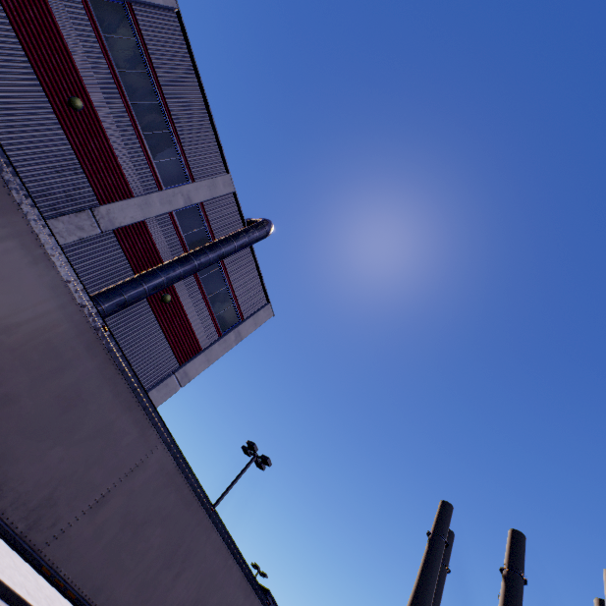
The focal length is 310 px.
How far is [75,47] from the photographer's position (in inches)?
457

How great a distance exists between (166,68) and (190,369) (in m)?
14.2

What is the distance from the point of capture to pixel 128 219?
521 inches

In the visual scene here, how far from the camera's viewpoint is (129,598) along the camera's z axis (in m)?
6.51

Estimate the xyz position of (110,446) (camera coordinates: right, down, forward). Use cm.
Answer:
(-384, 283, 615)

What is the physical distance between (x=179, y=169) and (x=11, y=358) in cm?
1275

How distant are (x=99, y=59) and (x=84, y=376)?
43.1 feet

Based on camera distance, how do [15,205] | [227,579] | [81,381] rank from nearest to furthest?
[15,205]
[81,381]
[227,579]

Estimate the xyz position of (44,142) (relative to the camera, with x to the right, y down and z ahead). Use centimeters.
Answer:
(-913, -560, 1106)

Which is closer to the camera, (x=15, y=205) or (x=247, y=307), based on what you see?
(x=15, y=205)

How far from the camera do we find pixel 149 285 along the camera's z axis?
12.4 m

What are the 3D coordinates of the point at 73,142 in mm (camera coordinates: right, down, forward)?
(-8617, -5936, 11727)

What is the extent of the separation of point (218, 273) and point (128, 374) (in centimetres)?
1165

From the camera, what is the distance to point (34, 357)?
5.19 meters

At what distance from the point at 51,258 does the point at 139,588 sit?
23.3 feet

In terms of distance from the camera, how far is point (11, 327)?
195 inches

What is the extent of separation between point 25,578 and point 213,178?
16.6m

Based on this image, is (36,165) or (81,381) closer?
(81,381)

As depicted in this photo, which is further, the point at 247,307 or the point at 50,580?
the point at 247,307

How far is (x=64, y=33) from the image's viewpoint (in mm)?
11335

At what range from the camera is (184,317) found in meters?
15.8

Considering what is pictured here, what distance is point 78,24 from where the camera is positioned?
11642 millimetres

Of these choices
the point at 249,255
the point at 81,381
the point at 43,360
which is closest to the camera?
the point at 43,360
